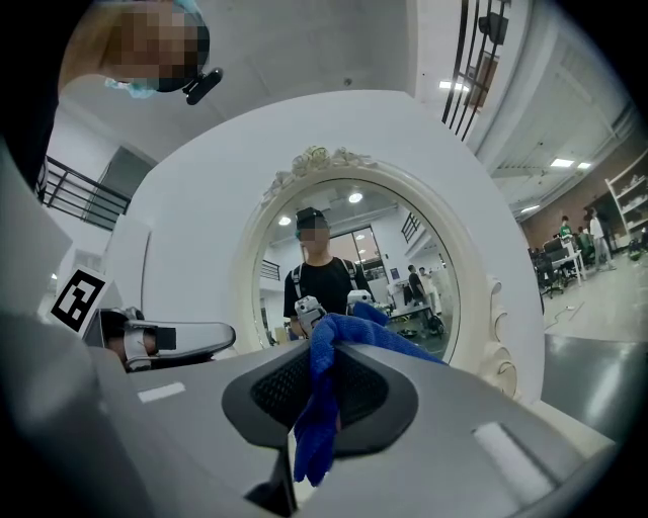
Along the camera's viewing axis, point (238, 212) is 430 mm out.
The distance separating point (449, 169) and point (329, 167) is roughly 314 mm.
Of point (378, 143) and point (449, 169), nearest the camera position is point (449, 169).
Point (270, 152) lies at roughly 474 mm from the camera.
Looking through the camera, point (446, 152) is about 312 mm away.
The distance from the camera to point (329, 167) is 343 mm.
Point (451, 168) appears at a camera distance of 296 mm.
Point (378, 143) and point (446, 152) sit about 201 mm from each other.
